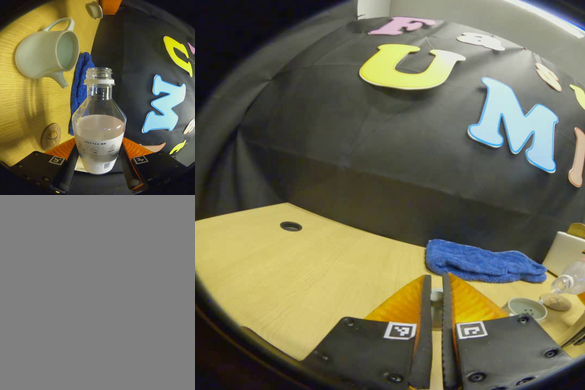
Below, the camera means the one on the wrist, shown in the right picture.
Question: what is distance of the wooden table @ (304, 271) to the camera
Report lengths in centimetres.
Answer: 22.6 centimetres

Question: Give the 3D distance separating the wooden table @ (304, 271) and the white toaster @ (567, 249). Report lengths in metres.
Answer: 0.701 metres

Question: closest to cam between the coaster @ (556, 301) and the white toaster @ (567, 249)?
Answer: the coaster

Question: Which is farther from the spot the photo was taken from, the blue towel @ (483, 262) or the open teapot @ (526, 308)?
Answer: the blue towel

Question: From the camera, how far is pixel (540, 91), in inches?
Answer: 15.5 inches

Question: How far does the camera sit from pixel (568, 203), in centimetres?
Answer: 39.4 centimetres

